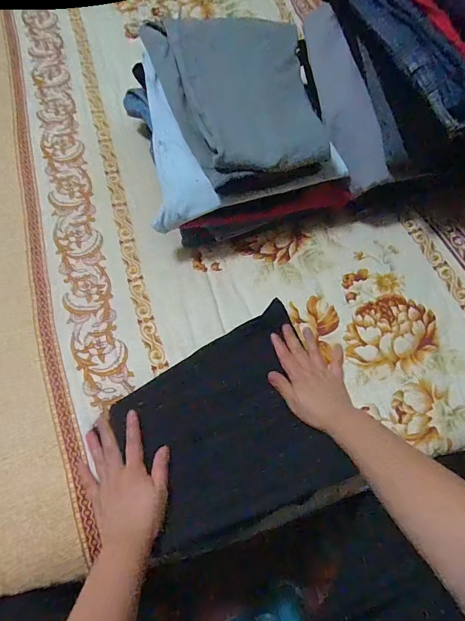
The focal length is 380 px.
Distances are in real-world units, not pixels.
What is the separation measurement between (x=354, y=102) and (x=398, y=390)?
43.6cm

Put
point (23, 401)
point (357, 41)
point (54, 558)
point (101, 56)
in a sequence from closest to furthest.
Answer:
point (54, 558), point (23, 401), point (357, 41), point (101, 56)

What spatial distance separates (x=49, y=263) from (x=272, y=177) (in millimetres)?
372

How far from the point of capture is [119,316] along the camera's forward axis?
0.573 metres

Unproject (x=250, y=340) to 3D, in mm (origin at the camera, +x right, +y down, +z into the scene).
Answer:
(27, 44, 559)

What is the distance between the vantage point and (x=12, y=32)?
827 mm

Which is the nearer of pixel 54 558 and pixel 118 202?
pixel 54 558

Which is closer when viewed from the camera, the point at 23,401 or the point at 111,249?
the point at 23,401

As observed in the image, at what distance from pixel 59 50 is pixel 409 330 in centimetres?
88.9

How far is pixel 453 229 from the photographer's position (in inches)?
25.00

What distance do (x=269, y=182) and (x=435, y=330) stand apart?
328 mm

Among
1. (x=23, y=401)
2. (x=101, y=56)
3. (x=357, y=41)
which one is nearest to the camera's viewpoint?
(x=23, y=401)

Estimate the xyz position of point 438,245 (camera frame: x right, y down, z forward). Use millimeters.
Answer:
(337, -106, 625)

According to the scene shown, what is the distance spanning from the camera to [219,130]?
541mm

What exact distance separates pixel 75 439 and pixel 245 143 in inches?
18.14

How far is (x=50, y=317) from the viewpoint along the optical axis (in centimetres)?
56.7

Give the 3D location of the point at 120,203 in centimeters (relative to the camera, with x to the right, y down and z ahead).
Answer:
(-19.5, -18.5, 66.2)

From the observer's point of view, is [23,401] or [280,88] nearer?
[23,401]

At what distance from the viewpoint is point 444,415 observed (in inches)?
20.40

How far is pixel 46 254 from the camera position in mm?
614

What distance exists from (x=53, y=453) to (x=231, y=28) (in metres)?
0.692

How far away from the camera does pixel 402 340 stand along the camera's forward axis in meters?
0.562

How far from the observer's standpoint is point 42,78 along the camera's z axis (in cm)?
77.1
